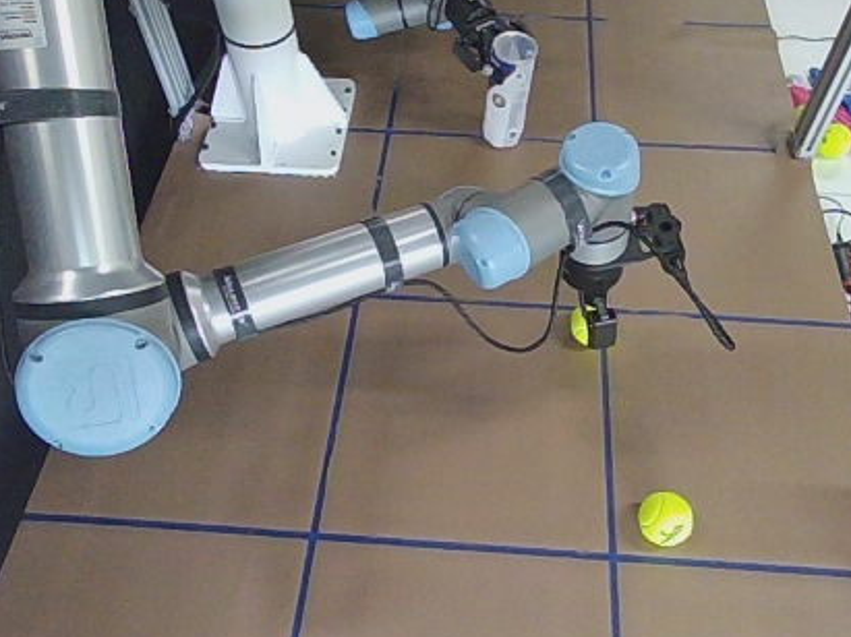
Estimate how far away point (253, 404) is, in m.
1.134
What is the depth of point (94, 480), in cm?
106.7
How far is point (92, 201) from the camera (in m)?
0.587
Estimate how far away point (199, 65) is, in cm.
138.7
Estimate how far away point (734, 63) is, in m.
1.616
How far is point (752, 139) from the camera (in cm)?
146.8
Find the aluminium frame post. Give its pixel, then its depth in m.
(839, 71), 1.282 m
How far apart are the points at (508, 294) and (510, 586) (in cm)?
47.6
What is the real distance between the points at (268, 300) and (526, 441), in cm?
47.7
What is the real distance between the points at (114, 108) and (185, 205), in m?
0.798
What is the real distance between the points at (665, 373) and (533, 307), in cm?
23.2
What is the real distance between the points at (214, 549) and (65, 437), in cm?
46.7
